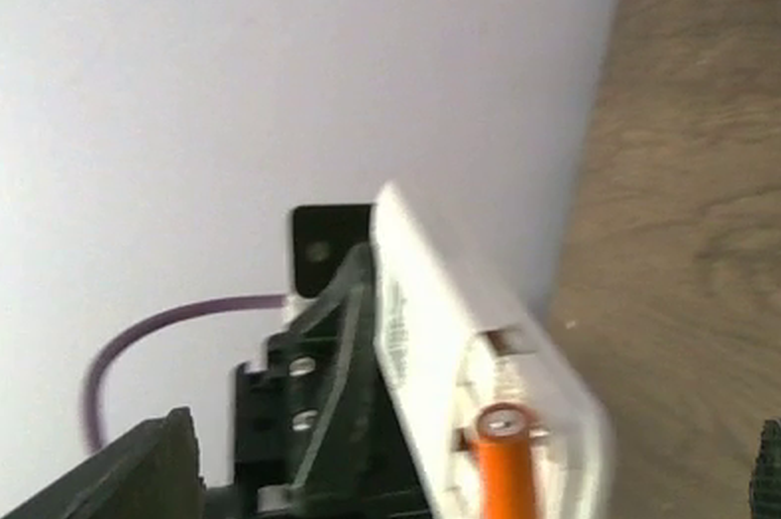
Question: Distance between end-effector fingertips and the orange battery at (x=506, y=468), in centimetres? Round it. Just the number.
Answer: 4

